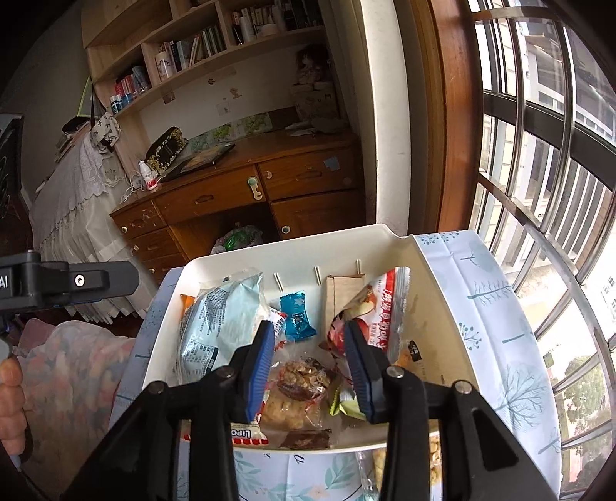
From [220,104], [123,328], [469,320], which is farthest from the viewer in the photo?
[123,328]

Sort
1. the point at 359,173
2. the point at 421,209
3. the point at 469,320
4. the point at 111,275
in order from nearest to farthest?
the point at 111,275 → the point at 469,320 → the point at 421,209 → the point at 359,173

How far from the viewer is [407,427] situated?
0.156 ft

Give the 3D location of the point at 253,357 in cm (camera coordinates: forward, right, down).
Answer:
(8.4, -2.1, 3.5)

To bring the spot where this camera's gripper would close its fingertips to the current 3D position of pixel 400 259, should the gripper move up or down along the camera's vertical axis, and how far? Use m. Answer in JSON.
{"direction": "up", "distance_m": 0.044}

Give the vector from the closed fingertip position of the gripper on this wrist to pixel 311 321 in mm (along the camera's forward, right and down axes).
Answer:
(177, 3, 37)

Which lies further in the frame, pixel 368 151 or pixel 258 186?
pixel 258 186

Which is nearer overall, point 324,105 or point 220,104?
point 324,105

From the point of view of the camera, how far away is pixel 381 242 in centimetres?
30.4

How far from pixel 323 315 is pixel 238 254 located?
5.51 inches

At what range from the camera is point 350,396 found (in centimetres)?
17.7

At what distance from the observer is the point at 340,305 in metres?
0.29

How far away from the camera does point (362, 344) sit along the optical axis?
91 millimetres

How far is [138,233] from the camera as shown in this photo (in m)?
0.93

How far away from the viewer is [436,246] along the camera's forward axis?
357mm

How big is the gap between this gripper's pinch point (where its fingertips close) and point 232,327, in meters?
0.11

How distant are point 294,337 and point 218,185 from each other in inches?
27.76

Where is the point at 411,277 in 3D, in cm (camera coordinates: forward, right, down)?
(27.5, 12.8, 1.5)

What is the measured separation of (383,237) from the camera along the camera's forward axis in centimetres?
29.9

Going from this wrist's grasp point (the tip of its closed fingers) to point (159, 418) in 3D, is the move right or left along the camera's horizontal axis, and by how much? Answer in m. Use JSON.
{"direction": "left", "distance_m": 0.045}

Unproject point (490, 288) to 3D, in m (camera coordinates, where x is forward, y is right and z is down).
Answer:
(0.275, 0.272, 0.034)

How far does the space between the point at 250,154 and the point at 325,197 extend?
1.030 ft

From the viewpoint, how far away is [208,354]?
0.632 feet

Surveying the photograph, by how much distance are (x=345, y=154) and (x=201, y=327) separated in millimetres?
678

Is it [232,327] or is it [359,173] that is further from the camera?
[359,173]

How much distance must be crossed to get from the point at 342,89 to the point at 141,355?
923 mm

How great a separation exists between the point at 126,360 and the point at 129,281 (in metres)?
0.58
